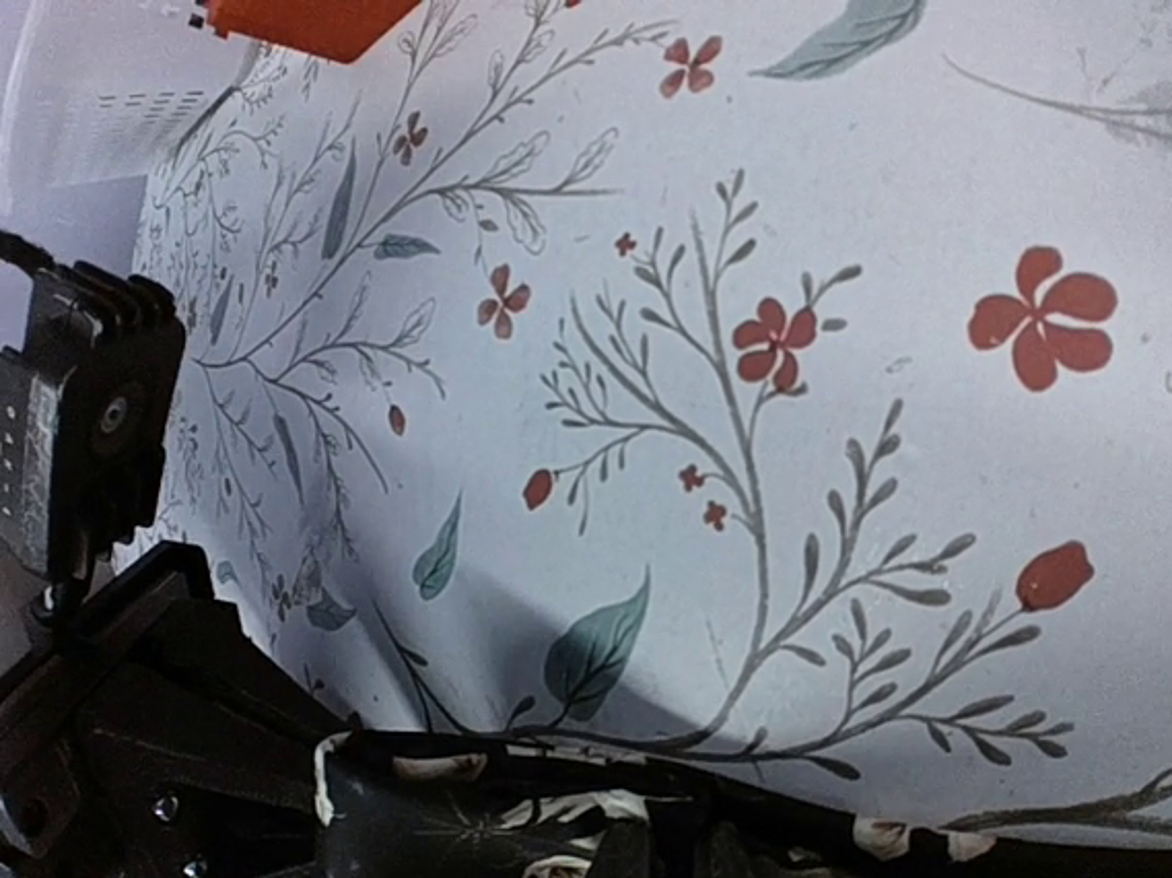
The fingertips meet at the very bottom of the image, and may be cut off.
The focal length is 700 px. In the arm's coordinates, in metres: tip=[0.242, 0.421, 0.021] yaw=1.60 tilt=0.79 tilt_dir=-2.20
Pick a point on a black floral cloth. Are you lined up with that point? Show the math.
Black floral cloth: pixel (487, 864)
Where the gripper would land if it went straight down: (708, 828)
Offset right in the image ≈ -0.018 m
Offset up in the image ≈ 0.000 m
Image right, in the arm's axes = (cos(yaw), sin(yaw)) = (cos(1.60), sin(1.60)) = (-0.029, 1.000)
Image up, in the arm's axes = (-sin(yaw), cos(yaw)) = (-1.000, -0.029)
Move = offset right × image right + offset up × image up = -0.018 × (-0.029, 1.000) + 0.000 × (-1.000, -0.029) = (0.001, -0.018) m
Goal = tip + move = (0.242, 0.421) + (0.001, -0.018) = (0.243, 0.403) m
Length of the move = √(0.001² + (-0.018)²) = 0.018 m
Lined up (within 0.02 m)? 0.018 < 0.02, so yes
